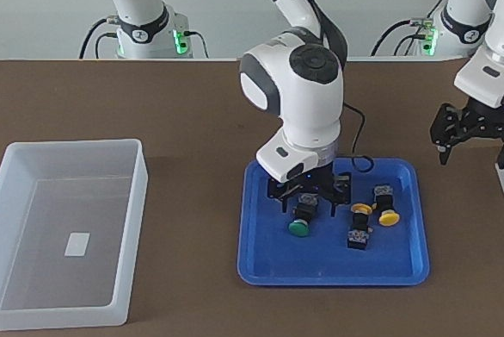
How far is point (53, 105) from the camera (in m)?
1.145
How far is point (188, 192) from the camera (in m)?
1.025
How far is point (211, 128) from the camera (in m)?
1.122
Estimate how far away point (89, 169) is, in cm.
104.6
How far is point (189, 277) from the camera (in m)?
0.921
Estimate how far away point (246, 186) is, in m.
1.010
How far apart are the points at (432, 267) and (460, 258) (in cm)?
6.1
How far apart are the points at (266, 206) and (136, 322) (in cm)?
30.4
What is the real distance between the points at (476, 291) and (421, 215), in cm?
16.2
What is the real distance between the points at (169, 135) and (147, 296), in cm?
35.2
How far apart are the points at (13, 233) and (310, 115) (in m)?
0.616
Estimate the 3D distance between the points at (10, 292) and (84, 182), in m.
0.235
